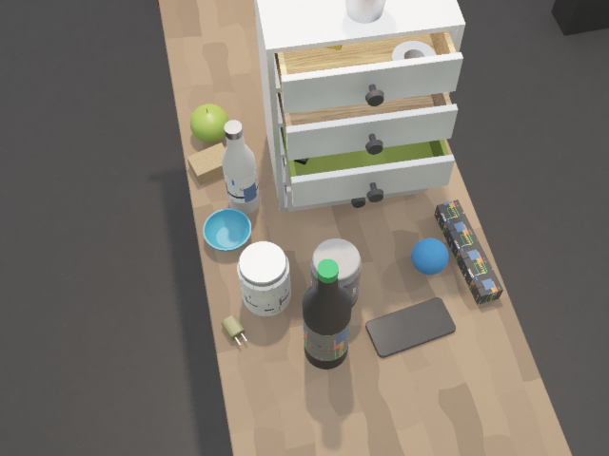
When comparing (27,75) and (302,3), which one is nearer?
(302,3)

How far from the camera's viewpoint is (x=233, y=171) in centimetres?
131.3

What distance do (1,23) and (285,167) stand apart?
2.242m

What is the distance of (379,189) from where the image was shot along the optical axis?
118.1 cm

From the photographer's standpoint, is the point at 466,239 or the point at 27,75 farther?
the point at 27,75

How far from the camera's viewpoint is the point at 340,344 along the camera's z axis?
118.8cm

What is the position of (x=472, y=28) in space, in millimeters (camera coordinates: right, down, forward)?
(675, -805, 2979)

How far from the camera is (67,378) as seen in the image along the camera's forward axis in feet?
7.389

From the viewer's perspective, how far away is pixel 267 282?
121.2 centimetres

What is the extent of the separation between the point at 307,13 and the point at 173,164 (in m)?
1.632

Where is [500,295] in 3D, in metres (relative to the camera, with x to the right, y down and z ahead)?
(0.348, 0.121, 1.321)

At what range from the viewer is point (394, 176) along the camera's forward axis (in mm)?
1192

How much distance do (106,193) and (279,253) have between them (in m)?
1.516

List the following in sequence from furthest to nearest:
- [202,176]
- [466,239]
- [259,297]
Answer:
1. [202,176]
2. [466,239]
3. [259,297]

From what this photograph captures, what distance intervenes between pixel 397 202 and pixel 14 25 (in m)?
2.234

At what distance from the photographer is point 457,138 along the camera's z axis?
269.7 centimetres

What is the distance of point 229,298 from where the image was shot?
1341 mm

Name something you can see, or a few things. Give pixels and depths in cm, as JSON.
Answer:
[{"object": "box", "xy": [207, 163], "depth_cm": 145.3}, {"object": "plug", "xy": [233, 328], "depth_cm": 128.6}]
